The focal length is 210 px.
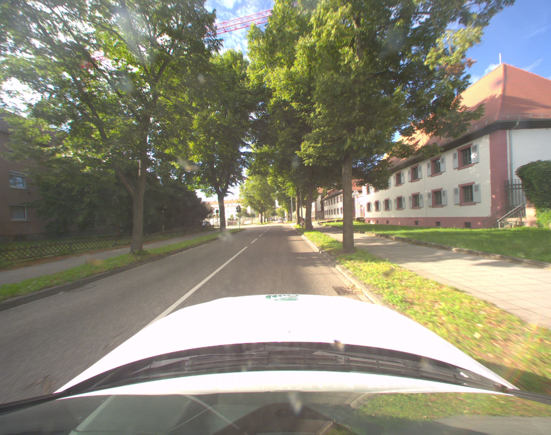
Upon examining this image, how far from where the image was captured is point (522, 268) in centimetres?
464

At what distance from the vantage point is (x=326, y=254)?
7.71 meters

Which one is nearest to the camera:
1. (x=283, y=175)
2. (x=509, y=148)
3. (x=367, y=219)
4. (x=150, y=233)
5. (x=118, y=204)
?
(x=509, y=148)

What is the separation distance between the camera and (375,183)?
1795 centimetres

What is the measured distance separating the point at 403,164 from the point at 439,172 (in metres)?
5.40

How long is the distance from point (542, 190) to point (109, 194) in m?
31.5

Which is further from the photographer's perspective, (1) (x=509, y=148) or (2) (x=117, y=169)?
(1) (x=509, y=148)

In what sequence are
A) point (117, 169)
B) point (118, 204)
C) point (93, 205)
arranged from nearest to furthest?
1. point (117, 169)
2. point (93, 205)
3. point (118, 204)

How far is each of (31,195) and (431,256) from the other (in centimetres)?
2982

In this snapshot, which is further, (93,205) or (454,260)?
(93,205)

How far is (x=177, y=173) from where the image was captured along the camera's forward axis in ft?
60.5

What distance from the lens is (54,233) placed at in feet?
55.6

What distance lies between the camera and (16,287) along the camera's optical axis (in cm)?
462

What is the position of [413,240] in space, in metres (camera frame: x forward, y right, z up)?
(9.12, 5.96, -1.04)

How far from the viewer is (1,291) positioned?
4.36 metres

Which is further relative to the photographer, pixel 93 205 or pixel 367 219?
pixel 367 219

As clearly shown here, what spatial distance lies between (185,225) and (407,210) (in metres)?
26.0

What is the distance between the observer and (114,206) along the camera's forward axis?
17667 millimetres

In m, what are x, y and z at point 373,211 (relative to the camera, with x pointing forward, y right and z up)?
(33.29, 15.26, 0.78)

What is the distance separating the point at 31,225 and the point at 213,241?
57.6 ft

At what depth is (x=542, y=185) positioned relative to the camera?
11.6 meters

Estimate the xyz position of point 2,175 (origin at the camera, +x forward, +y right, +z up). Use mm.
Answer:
(16806, -22533, 3307)

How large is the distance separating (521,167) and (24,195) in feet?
123
